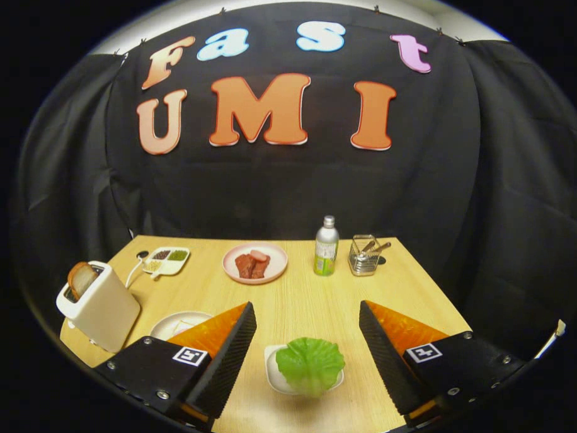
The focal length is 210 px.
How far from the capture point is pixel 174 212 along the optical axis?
88.2 cm

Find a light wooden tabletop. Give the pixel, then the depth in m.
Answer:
(302, 301), 0.472 m

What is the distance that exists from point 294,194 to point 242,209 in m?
0.224

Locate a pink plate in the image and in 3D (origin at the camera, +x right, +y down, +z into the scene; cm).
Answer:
[279,265], at (-3.0, 17.0, 61.9)

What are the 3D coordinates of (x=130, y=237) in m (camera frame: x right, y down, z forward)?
(-0.905, 0.129, 0.918)

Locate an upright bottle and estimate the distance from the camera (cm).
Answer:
(326, 248), 51.8 cm

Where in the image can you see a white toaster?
[100, 307]

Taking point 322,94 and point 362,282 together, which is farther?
point 322,94

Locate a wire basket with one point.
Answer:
[365,256]

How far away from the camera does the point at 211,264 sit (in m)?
0.628

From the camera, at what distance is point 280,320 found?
41.3 centimetres

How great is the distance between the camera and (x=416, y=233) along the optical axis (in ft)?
2.533

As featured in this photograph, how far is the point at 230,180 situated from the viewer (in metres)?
0.766

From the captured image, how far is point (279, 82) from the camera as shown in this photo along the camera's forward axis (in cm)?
57.3

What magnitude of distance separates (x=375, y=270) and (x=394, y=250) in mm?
190

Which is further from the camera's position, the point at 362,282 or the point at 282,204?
the point at 282,204

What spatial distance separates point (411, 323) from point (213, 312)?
1.524 feet

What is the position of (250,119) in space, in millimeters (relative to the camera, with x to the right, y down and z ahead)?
(-141, -391, 647)

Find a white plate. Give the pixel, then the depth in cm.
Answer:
(176, 323), 35.6 cm

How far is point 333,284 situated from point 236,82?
83.7 cm

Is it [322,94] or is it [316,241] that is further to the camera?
[322,94]

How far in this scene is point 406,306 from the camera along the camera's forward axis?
41.1cm

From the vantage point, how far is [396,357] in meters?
0.063
